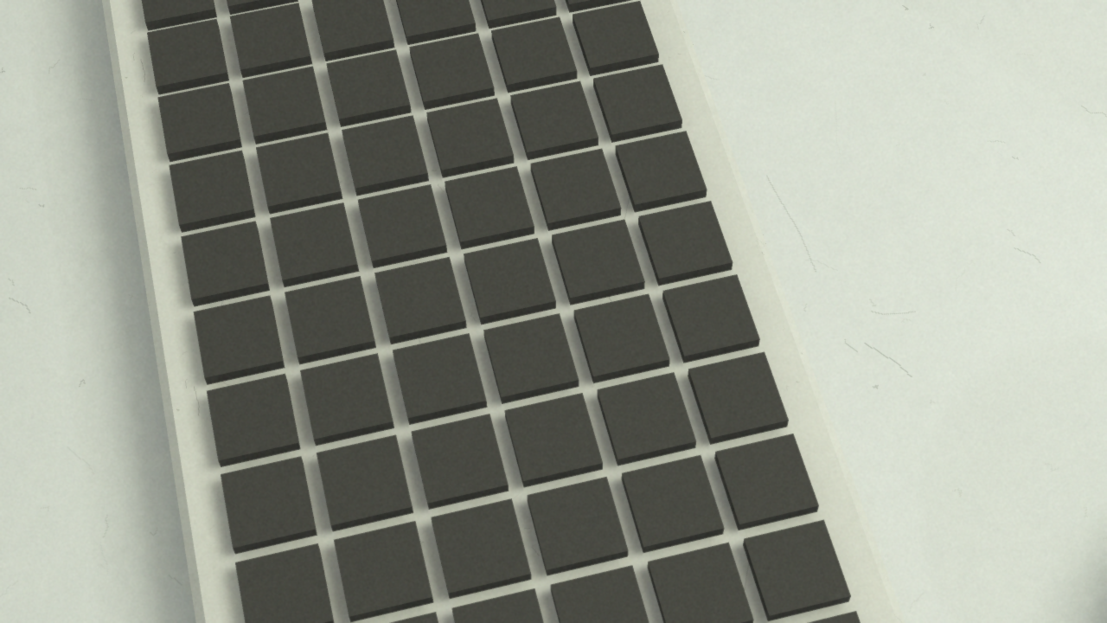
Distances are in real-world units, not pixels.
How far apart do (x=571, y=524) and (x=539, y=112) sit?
3.87 inches

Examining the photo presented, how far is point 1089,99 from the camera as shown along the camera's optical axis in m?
0.408

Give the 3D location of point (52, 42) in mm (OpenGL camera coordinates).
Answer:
(-120, 64, -420)

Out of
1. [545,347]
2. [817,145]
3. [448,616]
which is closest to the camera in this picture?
[448,616]

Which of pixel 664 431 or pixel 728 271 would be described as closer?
pixel 664 431

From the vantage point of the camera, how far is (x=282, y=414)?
0.349 meters

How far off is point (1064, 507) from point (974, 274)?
57 mm

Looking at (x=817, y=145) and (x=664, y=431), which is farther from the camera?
(x=817, y=145)

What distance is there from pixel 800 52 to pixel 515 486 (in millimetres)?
137

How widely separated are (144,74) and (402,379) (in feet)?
0.332

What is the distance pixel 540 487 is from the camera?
0.344 meters

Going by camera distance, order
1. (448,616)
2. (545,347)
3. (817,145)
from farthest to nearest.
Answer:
(817,145), (545,347), (448,616)

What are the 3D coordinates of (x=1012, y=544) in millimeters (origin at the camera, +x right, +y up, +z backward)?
(92, -47, -352)

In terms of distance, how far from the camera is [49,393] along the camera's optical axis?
1.220 ft

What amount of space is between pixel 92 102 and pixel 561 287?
0.126 metres

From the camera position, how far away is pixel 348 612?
0.328 meters

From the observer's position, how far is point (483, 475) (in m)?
0.342

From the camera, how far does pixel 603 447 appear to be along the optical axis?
1.143 ft

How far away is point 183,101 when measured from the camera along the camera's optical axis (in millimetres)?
389

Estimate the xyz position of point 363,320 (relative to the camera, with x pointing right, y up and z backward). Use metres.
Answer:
(-0.039, -0.002, -0.360)

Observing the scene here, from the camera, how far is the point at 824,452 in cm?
34.7

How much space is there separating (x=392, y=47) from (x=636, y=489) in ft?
0.405

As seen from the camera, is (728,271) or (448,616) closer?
(448,616)
